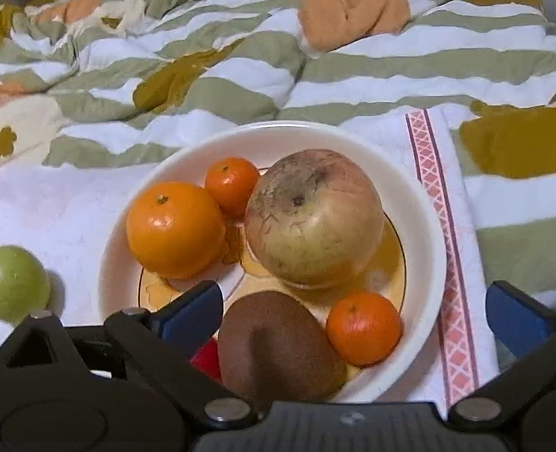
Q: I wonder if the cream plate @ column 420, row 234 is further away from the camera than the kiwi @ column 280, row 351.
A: yes
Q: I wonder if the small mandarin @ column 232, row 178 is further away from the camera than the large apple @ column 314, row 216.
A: yes
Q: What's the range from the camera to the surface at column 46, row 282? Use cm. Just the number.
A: 26.7
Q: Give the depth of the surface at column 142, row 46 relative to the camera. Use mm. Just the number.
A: 812
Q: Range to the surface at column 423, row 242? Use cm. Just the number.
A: 22.2
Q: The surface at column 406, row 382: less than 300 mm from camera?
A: yes
